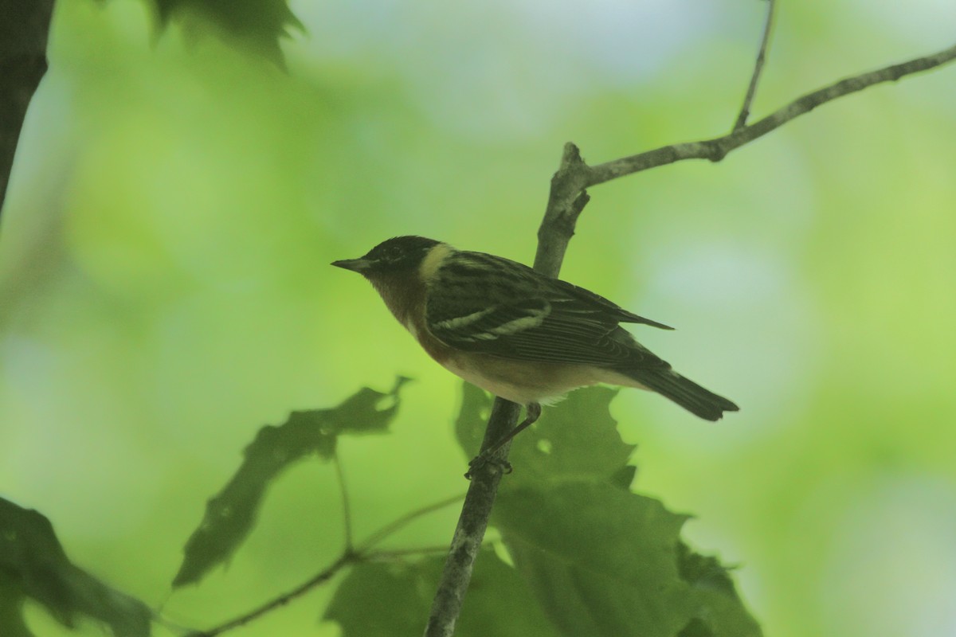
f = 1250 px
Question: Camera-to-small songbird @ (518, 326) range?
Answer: Approx. 0.382 meters

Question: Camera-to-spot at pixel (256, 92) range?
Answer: Approx. 0.426 meters

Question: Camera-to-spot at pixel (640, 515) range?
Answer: Approx. 0.270 meters

